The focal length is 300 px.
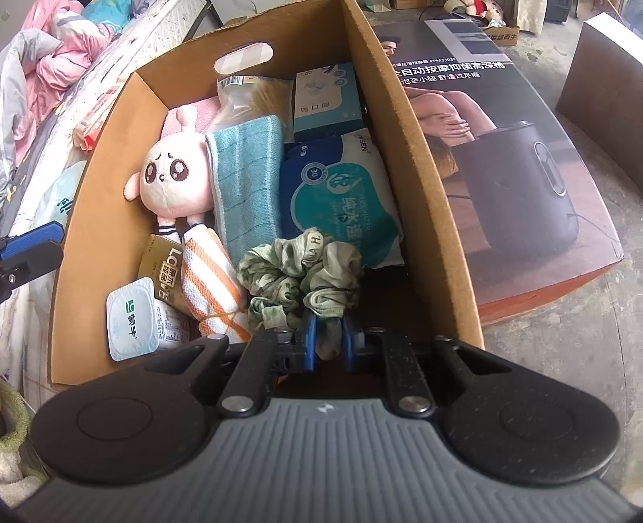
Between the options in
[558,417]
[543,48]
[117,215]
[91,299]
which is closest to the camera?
[558,417]

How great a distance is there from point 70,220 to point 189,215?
0.408 feet

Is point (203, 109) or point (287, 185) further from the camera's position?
point (203, 109)

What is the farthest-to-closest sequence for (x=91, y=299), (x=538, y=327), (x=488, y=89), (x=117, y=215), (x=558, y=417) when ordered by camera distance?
(x=538, y=327)
(x=488, y=89)
(x=117, y=215)
(x=91, y=299)
(x=558, y=417)

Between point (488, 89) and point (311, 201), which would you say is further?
point (488, 89)

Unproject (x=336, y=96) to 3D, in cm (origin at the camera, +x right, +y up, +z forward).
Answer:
(1.2, 16.2, 29.6)

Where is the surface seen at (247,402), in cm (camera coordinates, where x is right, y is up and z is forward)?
(-1.6, -3.1, 5.4)

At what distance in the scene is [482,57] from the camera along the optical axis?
1.263ft

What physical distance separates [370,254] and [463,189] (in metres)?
0.174

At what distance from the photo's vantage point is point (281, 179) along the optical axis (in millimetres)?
237

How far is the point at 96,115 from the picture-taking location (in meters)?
0.414

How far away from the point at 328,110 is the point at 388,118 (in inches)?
5.05

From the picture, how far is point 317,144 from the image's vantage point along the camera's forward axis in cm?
24.9

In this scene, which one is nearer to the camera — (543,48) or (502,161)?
(502,161)

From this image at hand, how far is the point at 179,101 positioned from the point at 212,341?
399 mm

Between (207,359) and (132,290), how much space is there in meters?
0.193

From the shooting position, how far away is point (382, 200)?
212 mm

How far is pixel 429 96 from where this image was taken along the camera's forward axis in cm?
37.1

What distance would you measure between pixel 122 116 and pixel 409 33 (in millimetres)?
496

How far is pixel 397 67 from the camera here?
1.340 ft

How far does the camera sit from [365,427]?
0.047m

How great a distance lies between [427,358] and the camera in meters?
0.086

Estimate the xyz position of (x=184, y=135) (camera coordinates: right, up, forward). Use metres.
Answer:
(-0.138, 0.110, 0.258)
